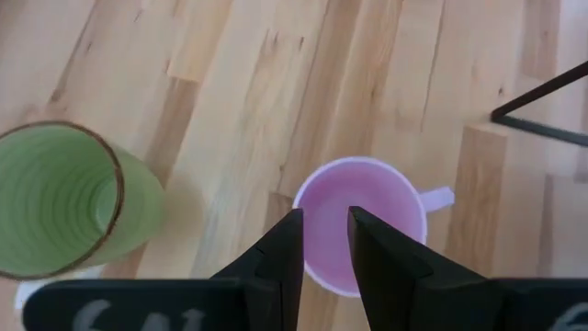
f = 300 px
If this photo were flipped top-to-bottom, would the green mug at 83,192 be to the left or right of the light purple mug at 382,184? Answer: left
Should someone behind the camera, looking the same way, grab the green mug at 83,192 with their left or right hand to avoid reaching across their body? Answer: left
